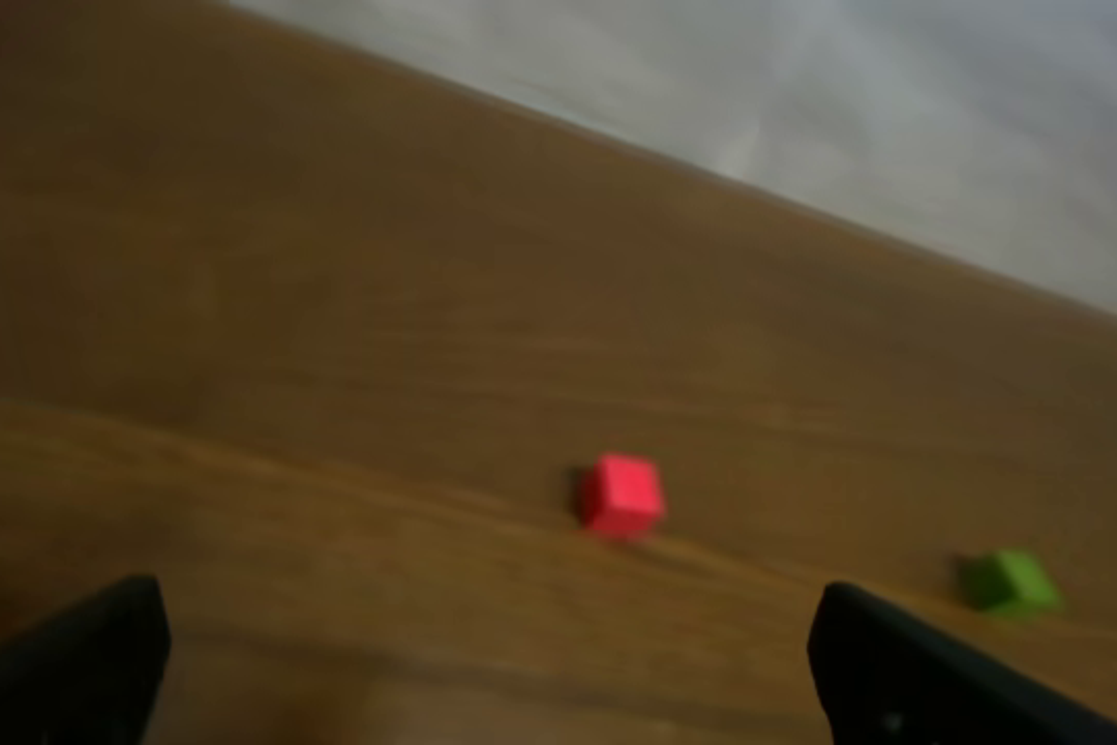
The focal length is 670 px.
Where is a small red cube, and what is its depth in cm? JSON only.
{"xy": [621, 485], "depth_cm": 29.9}
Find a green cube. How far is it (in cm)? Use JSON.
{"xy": [1006, 582], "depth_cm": 34.3}
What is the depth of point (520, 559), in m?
0.286
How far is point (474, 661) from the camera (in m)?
0.253
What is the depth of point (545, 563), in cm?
28.8
